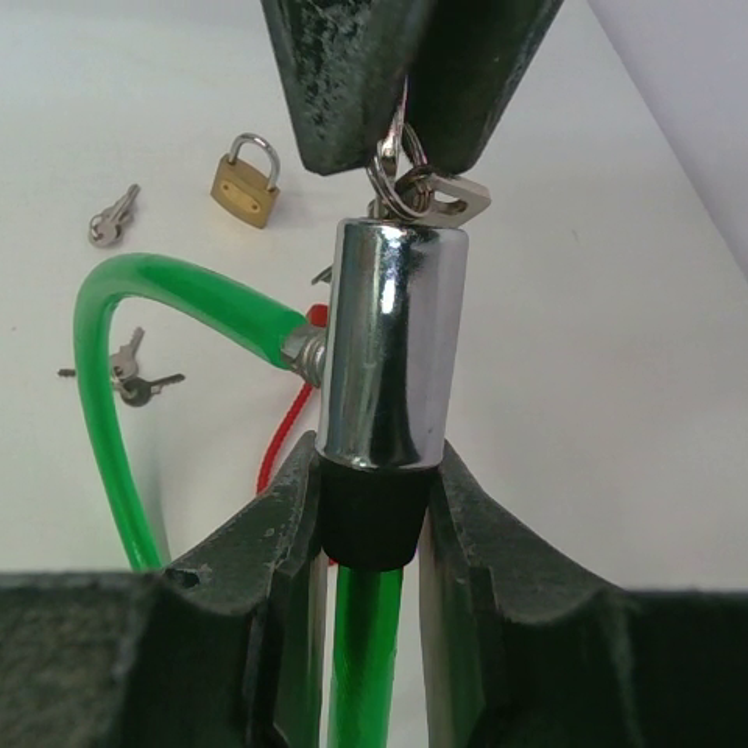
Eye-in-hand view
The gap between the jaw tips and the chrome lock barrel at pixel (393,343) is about 5 cm.
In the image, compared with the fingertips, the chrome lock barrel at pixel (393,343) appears higher.
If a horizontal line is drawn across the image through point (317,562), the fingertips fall above it.
